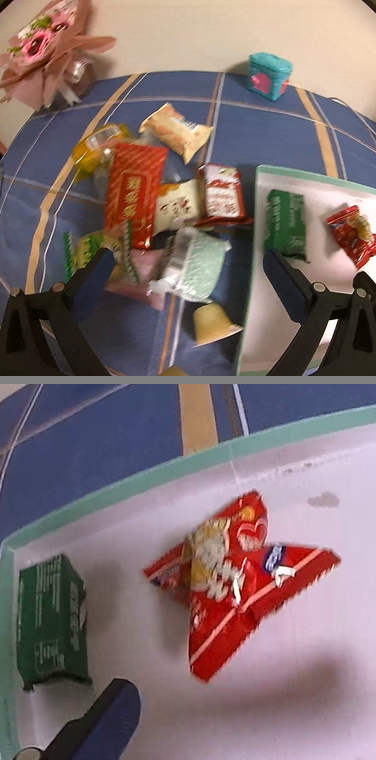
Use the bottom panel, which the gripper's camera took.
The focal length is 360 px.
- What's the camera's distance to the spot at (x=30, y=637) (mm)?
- Approximately 188 millimeters
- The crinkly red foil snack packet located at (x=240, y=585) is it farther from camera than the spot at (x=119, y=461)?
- No
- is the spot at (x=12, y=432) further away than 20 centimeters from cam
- Yes
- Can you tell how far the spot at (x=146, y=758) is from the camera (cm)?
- Approximately 16.3 centimeters
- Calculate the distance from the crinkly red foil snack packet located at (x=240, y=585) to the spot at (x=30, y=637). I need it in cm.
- Approximately 12.8 centimeters
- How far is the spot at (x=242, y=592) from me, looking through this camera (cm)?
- Approximately 13.1 centimeters
